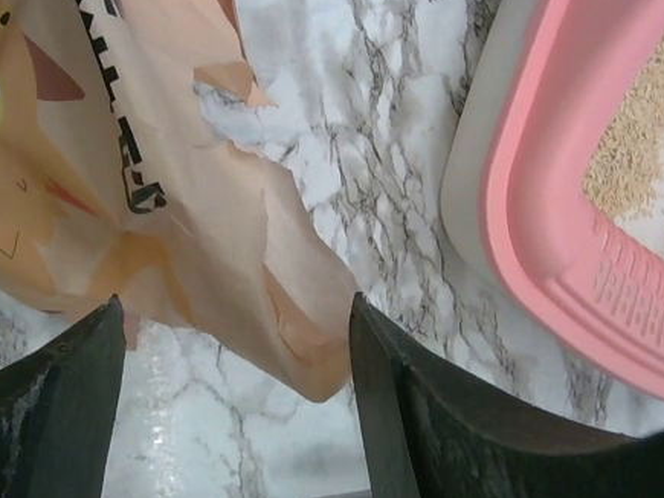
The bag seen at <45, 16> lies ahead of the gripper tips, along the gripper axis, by 78 mm.
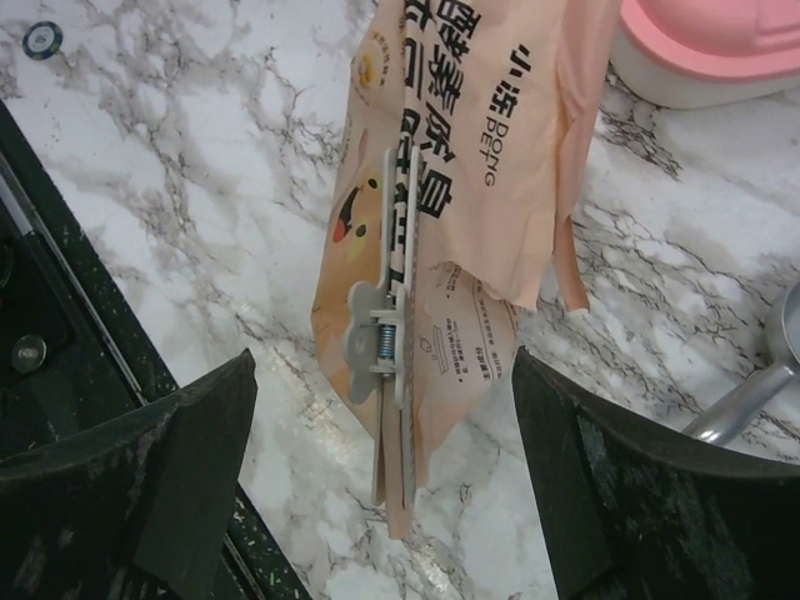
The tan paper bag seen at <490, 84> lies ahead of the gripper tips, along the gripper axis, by 145 mm.
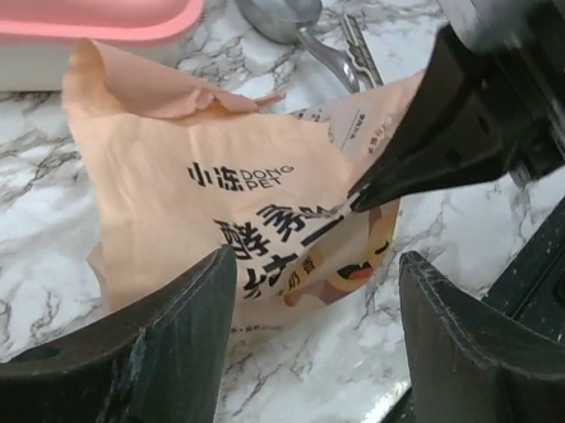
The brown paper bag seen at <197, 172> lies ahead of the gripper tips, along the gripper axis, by 75 mm.
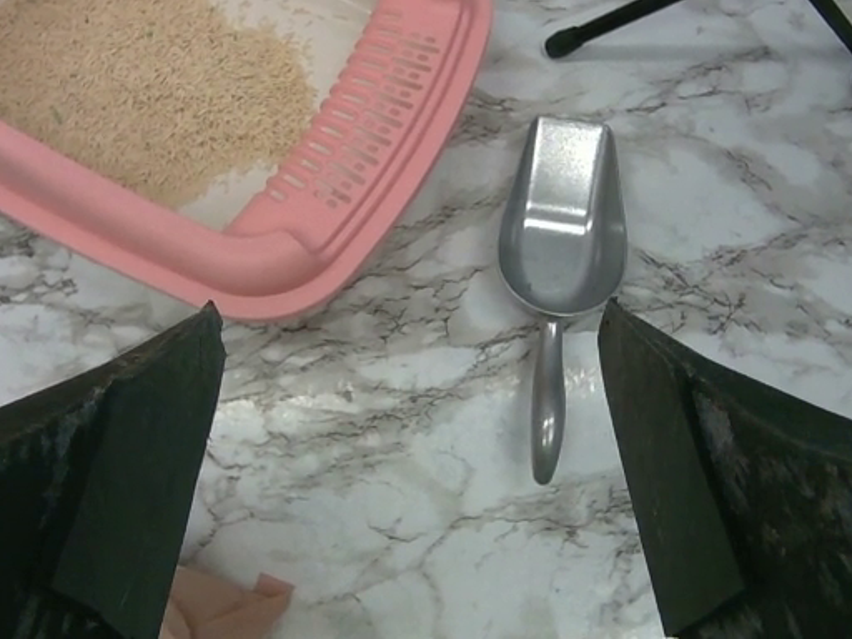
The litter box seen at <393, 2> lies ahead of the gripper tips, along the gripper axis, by 288 mm.
